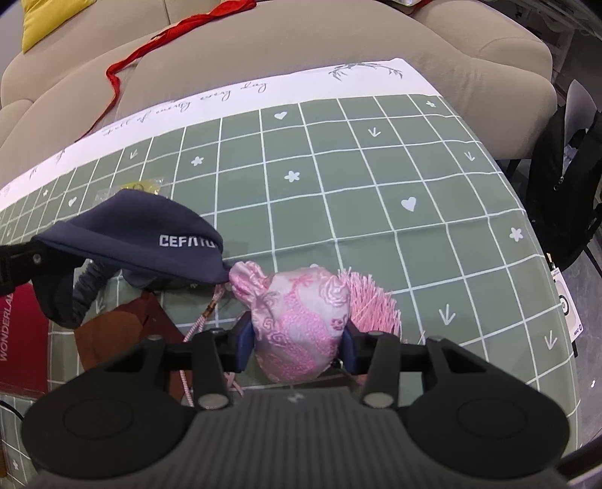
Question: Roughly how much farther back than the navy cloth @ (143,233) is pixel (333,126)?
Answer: 5.0 inches.

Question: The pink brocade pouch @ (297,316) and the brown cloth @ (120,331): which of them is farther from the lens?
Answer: The brown cloth.

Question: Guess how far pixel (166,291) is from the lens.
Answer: 7.9 inches.

